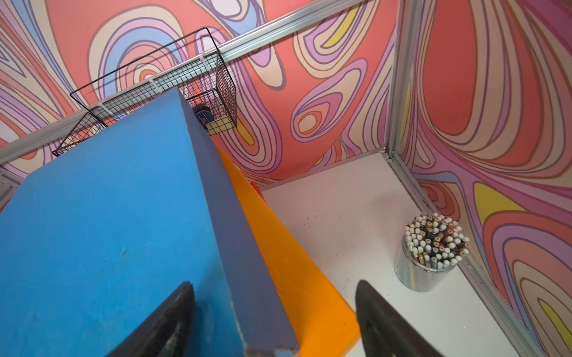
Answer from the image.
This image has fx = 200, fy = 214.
Question: Measure the sideways offset of the orange box near (x=297, y=287) from the jaws.
Answer: Right: 18 mm

Question: Along the gripper's forward direction, how far do the fingertips have left to the blue lid near (x=93, y=231)?
(A) 60 mm
(B) 35 mm
Answer: A

Question: How far away does the orange box near (x=297, y=287) sit from the point where this was shot?
(A) 59 mm
(B) 109 mm
(C) 32 mm
(D) 200 mm
Answer: D

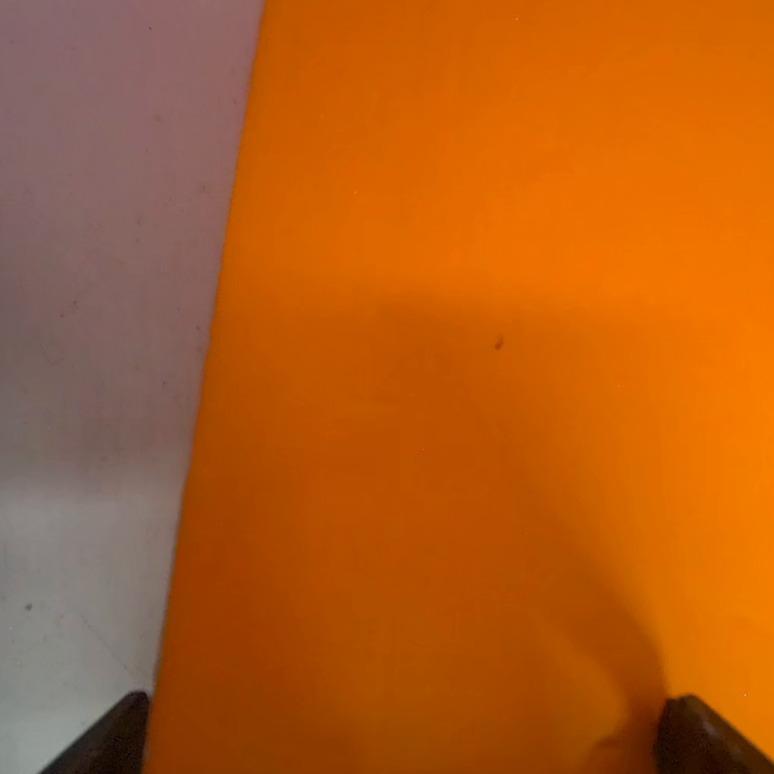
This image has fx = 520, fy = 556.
Question: Measure the sideways offset of the lid near (x=622, y=294) from the jaws.
(A) left: 38 mm
(B) right: 38 mm
Answer: B

Question: Along the gripper's forward direction, how far do the fingertips have left to the lid near (x=622, y=294)?
(A) 3 mm
(B) 13 mm
(C) 6 mm
(D) 28 mm
Answer: D

